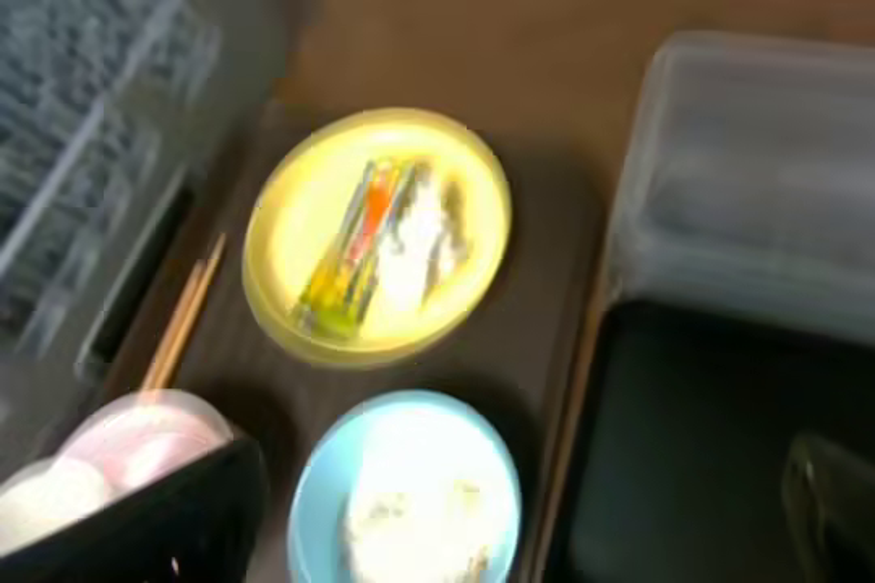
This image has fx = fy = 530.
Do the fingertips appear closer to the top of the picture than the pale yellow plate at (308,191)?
no

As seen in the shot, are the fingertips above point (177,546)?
yes

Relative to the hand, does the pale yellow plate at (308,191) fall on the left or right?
left

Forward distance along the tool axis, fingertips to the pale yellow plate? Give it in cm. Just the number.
31.3

